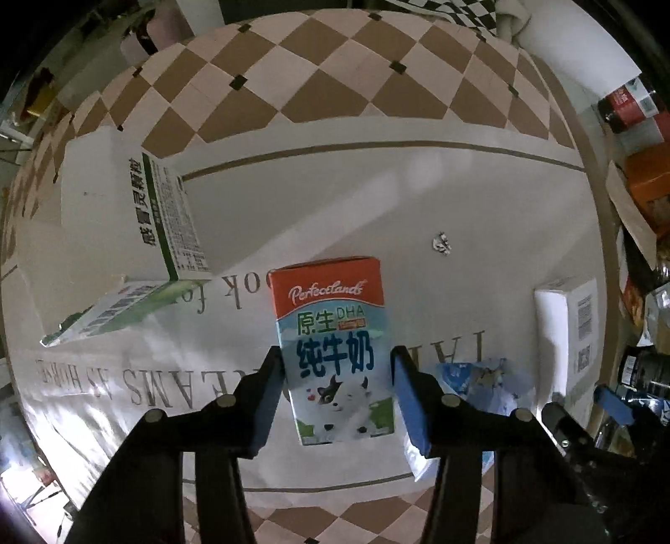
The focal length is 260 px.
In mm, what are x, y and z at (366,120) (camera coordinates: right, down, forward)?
(18, -97, 129)

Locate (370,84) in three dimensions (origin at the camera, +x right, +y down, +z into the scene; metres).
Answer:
(0.022, -0.130, 0.129)

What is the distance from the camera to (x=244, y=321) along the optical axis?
12.7cm

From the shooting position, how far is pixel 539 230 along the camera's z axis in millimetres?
133

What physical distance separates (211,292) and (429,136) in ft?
0.512

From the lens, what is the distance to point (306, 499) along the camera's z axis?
0.422 ft

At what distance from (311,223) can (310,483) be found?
16.1 centimetres

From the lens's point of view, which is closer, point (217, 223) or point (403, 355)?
point (403, 355)

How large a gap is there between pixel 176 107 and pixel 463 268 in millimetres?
222

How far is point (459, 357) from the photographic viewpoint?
132 millimetres

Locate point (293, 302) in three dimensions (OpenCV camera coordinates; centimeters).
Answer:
(-1.9, 0.8, 10.9)

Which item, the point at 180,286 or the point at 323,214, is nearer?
the point at 180,286

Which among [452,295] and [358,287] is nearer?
[358,287]

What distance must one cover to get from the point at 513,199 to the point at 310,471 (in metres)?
0.218

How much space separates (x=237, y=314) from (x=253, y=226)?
0.047m

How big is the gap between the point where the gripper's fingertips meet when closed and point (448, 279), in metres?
0.072

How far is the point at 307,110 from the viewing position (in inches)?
5.05

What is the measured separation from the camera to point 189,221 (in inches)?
4.82

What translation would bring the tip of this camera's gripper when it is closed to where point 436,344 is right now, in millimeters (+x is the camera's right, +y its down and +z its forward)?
(55, -1, 0)

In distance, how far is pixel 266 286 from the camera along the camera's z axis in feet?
0.420

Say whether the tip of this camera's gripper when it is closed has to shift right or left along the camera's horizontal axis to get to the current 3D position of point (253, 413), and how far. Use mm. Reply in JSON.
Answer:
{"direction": "left", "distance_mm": 26}

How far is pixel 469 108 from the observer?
132 mm

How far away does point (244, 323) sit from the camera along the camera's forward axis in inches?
5.02

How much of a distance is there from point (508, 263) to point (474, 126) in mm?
96

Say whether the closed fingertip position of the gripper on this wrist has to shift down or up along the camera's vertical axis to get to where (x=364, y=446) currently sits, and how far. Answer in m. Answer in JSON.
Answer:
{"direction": "down", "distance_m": 0.062}
